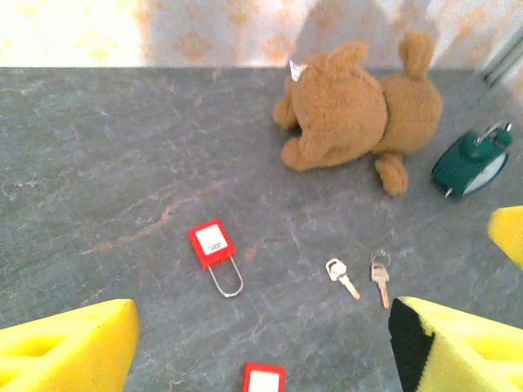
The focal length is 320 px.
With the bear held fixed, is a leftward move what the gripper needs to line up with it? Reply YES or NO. NO
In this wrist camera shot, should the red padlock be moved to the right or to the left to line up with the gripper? Right
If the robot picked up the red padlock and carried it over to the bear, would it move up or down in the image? Up
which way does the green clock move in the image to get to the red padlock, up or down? Down
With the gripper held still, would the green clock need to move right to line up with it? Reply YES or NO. NO
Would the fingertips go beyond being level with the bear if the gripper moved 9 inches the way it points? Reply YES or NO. NO
